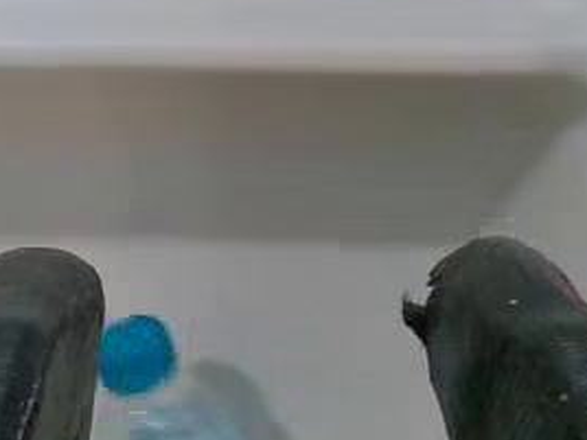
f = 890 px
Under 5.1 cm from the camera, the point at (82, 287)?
no

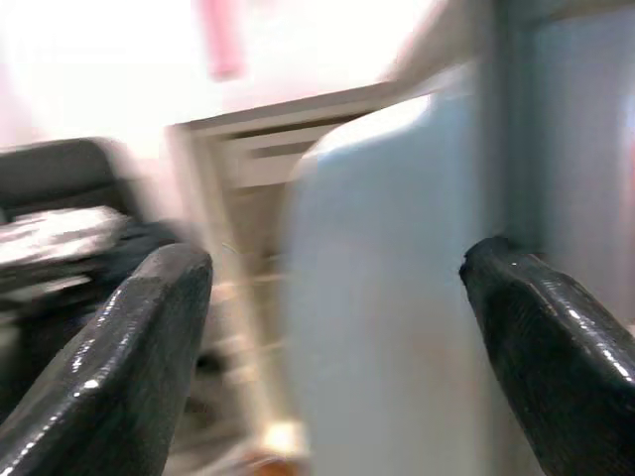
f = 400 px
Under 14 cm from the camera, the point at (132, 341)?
yes

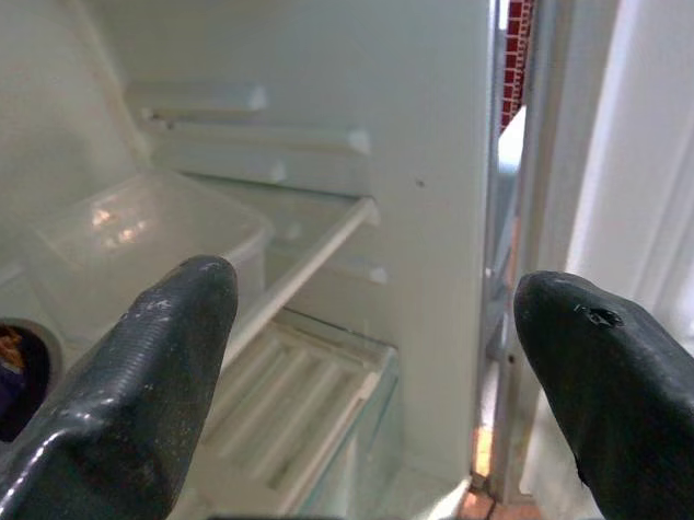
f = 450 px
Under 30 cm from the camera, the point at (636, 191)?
yes

